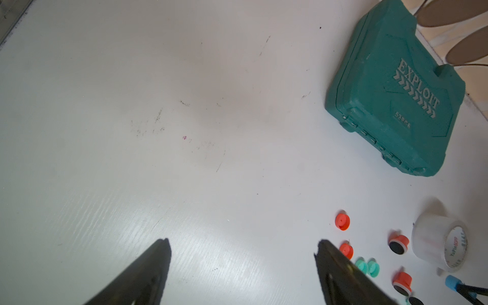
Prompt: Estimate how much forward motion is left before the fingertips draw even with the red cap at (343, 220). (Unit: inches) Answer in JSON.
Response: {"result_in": 6.2}

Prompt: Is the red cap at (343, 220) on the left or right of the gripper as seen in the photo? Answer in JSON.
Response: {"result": "right"}

